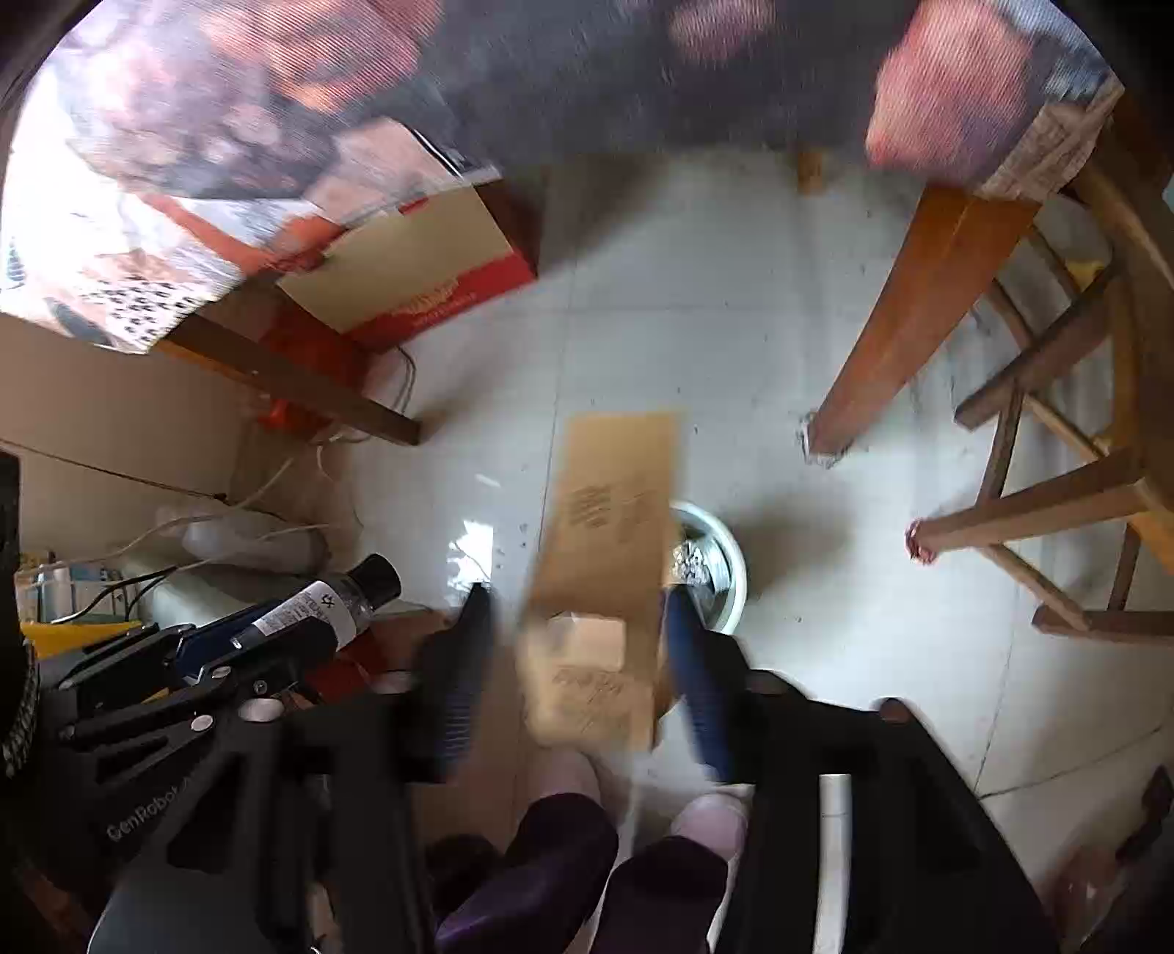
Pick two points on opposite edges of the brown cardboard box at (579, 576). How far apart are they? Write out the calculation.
Real size: about 3.4 cm
Endpoints: (535, 572), (660, 584)
Apparent size = sqrt((660 - 535)^2 + (584 - 572)^2) = 126 px
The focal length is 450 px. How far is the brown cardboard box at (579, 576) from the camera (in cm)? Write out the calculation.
Depth = focal length * real size / apparent size = 450 * 3.4 / 126 = 12.1 cm
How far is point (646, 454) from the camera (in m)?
0.151
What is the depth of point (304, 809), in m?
0.048
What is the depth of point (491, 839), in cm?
58.0
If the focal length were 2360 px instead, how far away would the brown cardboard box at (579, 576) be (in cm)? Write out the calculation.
Depth = focal length * real size / apparent size = 2360 * 3.4 / 126 = 63.7 cm
